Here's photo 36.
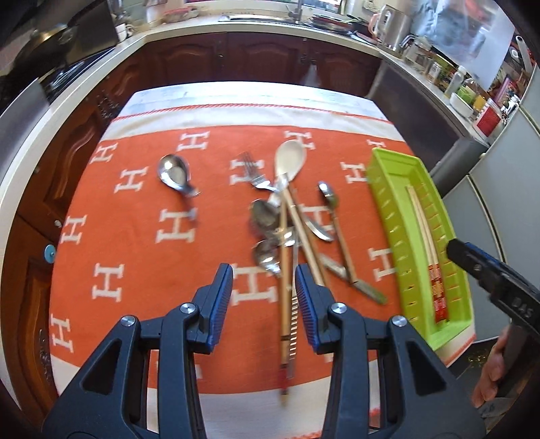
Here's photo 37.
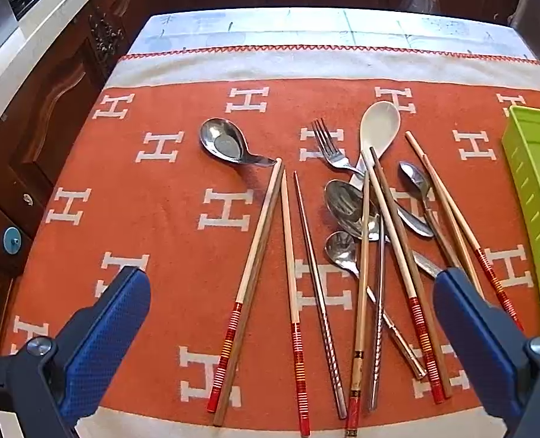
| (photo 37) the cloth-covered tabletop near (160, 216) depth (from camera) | 337 millimeters. |
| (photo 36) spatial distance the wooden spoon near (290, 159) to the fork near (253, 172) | 55 millimeters. |
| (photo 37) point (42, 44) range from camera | 408 millimeters. |
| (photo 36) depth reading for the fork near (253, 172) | 283 millimeters. |
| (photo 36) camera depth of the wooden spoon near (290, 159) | 282 millimeters. |
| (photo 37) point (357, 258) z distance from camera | 302 millimeters. |
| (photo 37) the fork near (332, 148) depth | 360 millimeters. |
